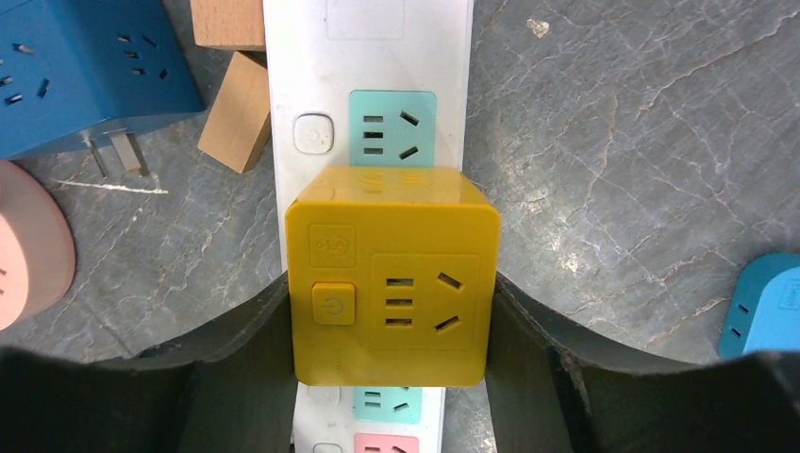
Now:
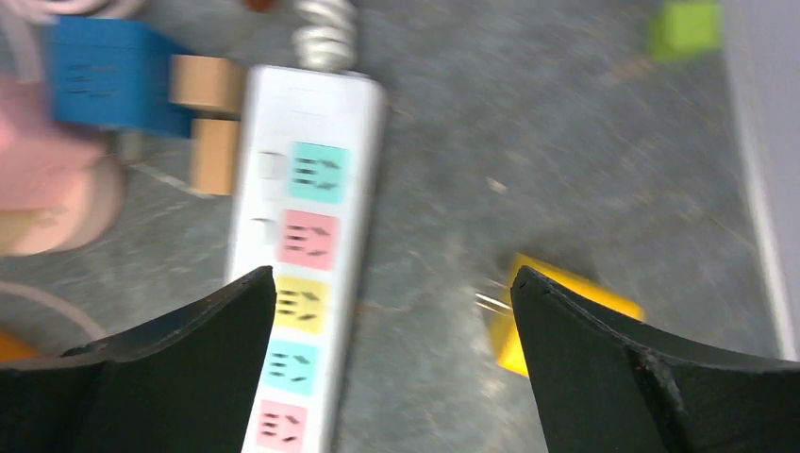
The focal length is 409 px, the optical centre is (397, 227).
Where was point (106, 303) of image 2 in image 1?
[119, 349]
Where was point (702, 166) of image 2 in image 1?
out of view
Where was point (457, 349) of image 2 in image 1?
[552, 274]
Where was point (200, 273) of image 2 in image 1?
[201, 283]
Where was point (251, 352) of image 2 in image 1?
on the gripper
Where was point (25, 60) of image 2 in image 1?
out of view
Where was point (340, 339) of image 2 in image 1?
hidden
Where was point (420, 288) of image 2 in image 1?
hidden
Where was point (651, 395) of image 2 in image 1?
on the gripper
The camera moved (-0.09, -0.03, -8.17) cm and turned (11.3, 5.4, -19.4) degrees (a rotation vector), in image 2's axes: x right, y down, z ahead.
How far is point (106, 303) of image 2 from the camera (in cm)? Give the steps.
Match in image 1: (119, 349)
Lens distortion: small
With the camera's turn undone = (119, 349) rotated by (-11.3, -5.4, 19.4) degrees = (-4, 331)
Disparity in x = -4 − 106 = -110 px
Pixels from centre = -4 − 397 = -401 px
Depth = (focal length × move right − pixels from centre × move ahead) ÷ disparity = (409 × (-0.09) − (-401) × (-8.17)) ÷ (-110) = (-36.81 − 3276.17) ÷ (-110) = -3312.98 ÷ (-110) = 30.1 cm
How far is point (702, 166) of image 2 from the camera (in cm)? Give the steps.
Match in image 1: out of view, so can't triangulate
Depth ≈ 25.8 cm
